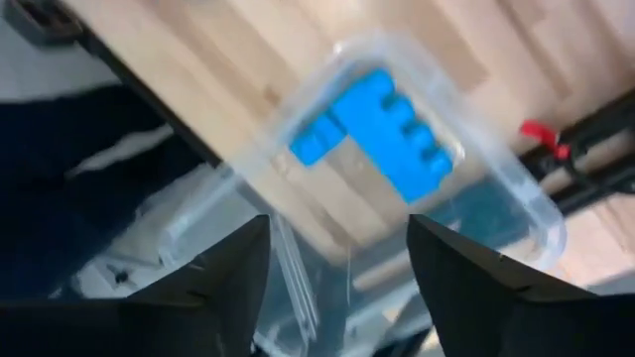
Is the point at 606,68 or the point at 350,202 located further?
the point at 350,202

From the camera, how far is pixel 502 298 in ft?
0.204

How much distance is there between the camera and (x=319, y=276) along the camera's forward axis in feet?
1.330

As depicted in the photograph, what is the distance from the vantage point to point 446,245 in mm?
81

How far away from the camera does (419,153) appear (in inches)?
12.01

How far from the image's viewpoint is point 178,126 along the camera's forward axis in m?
0.384

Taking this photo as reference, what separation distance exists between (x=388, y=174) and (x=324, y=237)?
0.133 m

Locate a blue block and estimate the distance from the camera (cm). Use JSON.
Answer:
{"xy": [382, 134], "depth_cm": 30.2}

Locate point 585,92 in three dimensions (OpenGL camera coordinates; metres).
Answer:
(0.238, 0.073, -0.281)

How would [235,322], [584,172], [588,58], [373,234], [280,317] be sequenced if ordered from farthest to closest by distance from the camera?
1. [373,234]
2. [280,317]
3. [584,172]
4. [588,58]
5. [235,322]

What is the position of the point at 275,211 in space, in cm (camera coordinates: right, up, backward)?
(-5.2, -4.5, -40.9)

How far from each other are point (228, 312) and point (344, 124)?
25.5 centimetres

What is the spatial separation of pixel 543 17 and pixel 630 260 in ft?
0.877

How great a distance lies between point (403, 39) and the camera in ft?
0.966

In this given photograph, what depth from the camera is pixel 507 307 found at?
6.1 cm

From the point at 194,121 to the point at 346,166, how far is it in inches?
7.28

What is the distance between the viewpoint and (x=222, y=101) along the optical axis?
36.0 centimetres

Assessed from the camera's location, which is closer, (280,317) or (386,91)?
(386,91)
